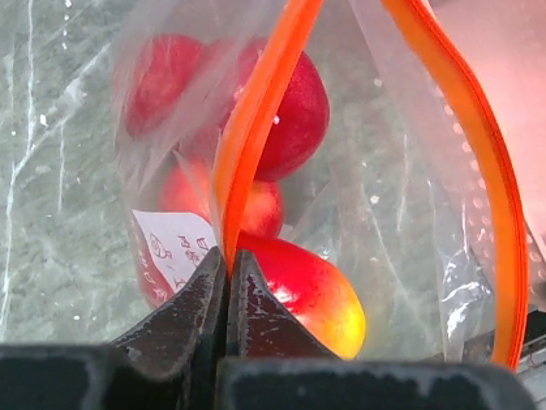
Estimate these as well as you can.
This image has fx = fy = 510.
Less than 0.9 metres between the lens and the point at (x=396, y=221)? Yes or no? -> yes
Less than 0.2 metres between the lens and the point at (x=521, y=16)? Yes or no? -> no
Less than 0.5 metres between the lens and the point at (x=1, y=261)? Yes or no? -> yes
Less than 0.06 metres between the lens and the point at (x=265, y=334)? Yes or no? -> no
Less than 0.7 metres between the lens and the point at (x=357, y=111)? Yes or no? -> yes
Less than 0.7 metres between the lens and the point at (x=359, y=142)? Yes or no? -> yes
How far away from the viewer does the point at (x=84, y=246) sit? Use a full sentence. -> Relative to the camera, the point at (x=84, y=246) sits at a depth of 0.331 metres.
